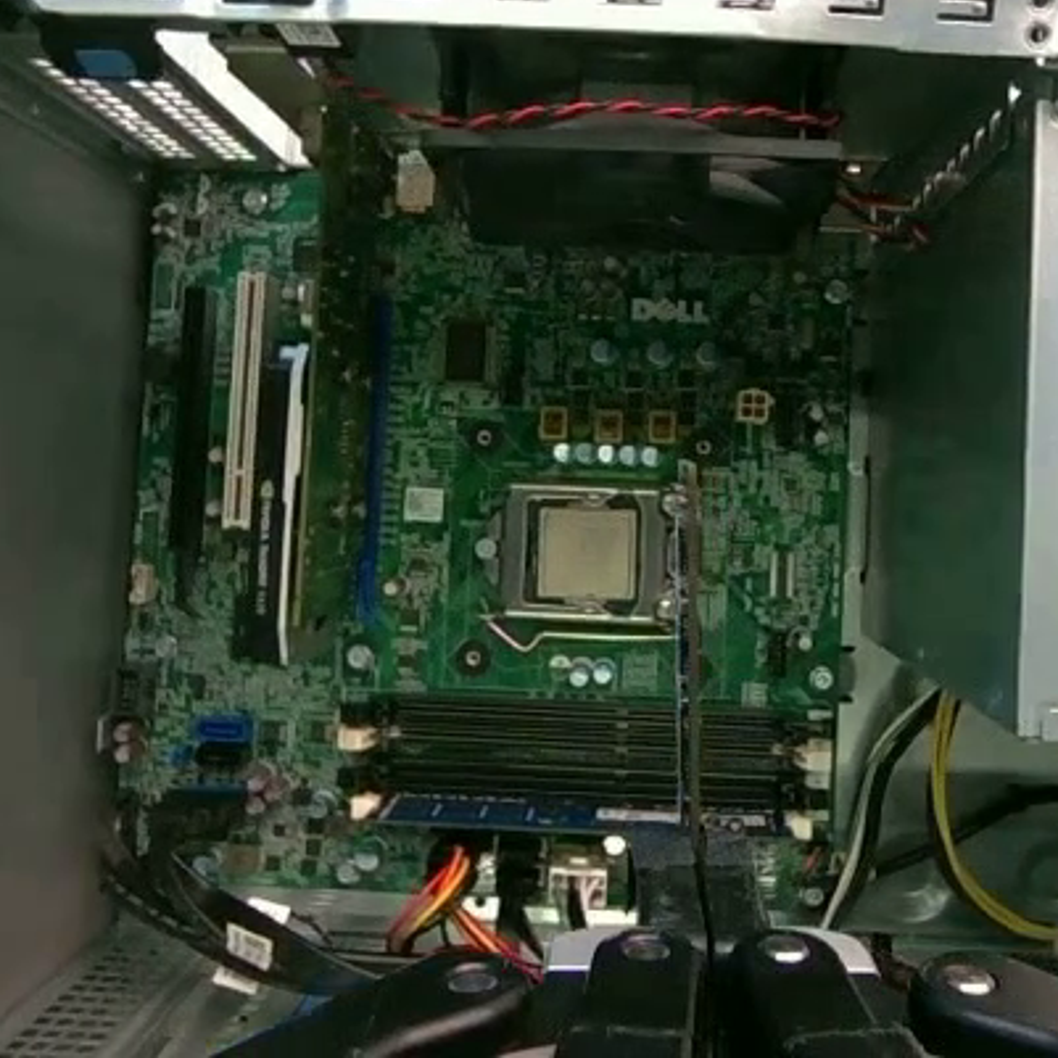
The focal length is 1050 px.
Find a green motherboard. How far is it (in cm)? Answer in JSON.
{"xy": [426, 444], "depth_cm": 35.8}
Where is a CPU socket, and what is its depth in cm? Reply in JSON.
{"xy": [584, 550], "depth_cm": 35.1}
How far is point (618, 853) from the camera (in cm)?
34.0
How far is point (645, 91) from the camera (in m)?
0.219
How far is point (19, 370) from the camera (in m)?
0.295
